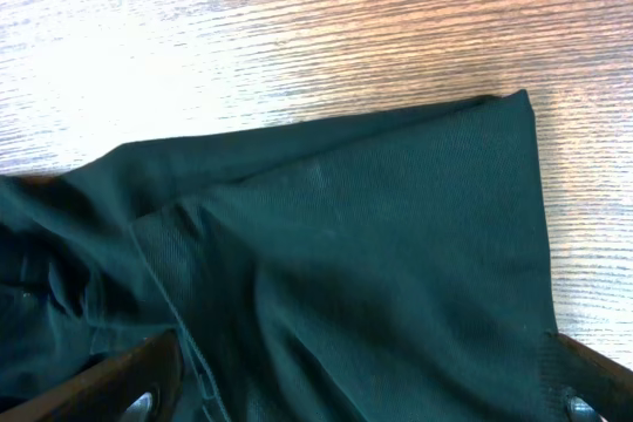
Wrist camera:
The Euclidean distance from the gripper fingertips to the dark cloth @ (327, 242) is nine centimetres.
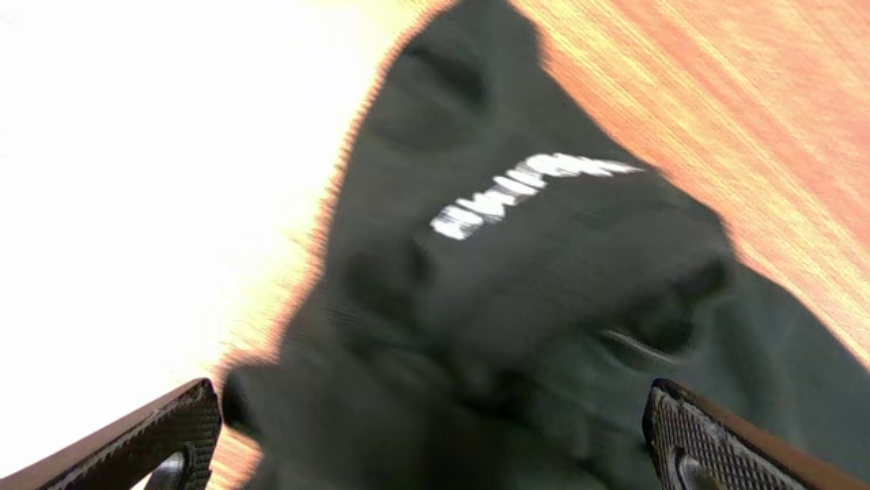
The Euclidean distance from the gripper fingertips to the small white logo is nine centimetres.
